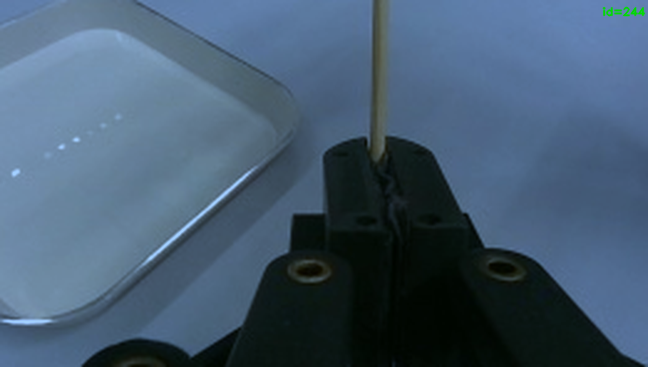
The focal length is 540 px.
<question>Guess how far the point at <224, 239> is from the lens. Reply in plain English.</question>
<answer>About 21.7 cm from the camera.</answer>
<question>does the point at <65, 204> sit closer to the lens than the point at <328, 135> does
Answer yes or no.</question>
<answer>Yes.</answer>
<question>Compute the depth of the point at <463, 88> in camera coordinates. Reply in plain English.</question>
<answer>Somewhere near 29.9 cm.</answer>
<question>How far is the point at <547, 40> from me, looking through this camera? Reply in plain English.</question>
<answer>Approximately 34.3 cm.</answer>
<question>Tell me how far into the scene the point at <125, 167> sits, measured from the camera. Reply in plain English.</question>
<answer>It's 23.2 cm away.</answer>
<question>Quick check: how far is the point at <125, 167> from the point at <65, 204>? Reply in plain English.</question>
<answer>That's roughly 2.9 cm.</answer>
